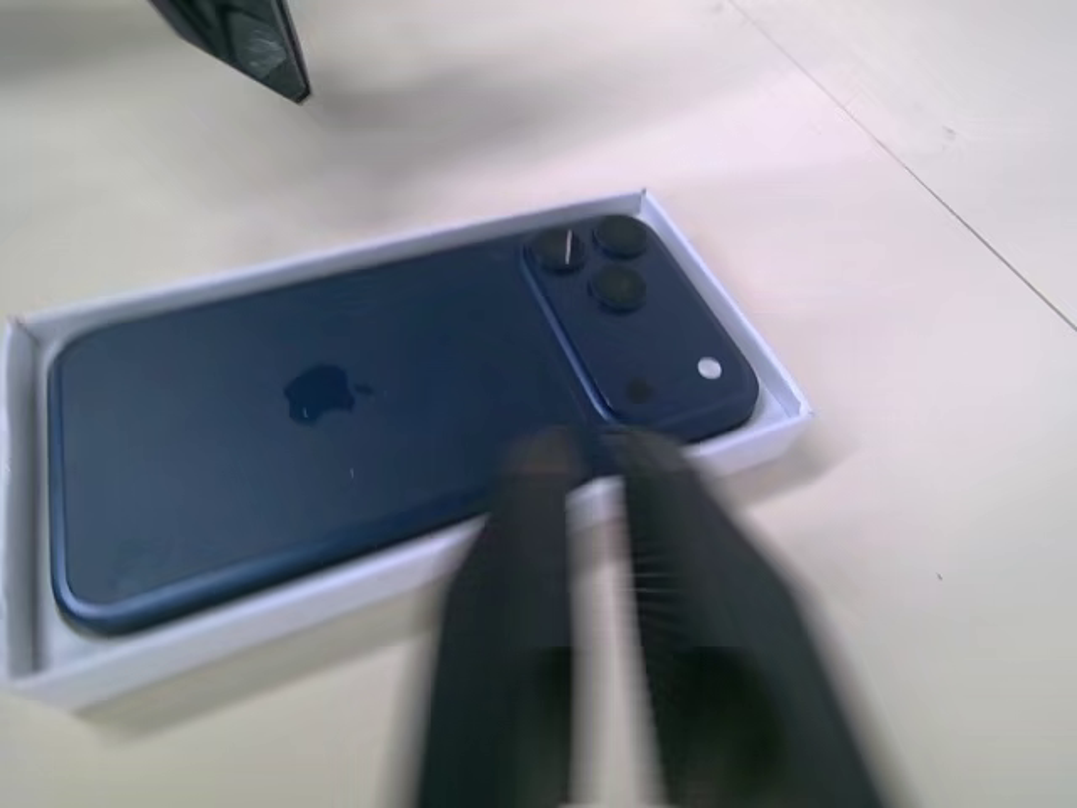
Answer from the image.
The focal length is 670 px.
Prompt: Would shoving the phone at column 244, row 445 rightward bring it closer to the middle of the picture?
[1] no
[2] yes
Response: [2] yes

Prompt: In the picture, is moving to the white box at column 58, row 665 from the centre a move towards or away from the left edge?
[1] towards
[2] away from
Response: [1] towards

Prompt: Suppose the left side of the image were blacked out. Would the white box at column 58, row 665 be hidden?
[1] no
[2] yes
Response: [2] yes

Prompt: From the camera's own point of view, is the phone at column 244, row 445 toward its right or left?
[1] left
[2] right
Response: [1] left

